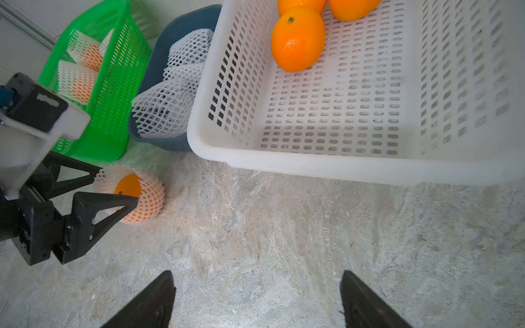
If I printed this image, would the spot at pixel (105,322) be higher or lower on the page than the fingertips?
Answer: Lower
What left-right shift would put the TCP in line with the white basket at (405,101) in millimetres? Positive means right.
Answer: +182
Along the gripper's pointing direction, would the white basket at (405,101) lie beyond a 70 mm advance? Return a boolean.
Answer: True
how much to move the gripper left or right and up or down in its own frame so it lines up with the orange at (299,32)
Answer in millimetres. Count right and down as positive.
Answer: (+57, -135)
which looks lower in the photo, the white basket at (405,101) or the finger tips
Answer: The finger tips
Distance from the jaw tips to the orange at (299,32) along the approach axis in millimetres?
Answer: 233
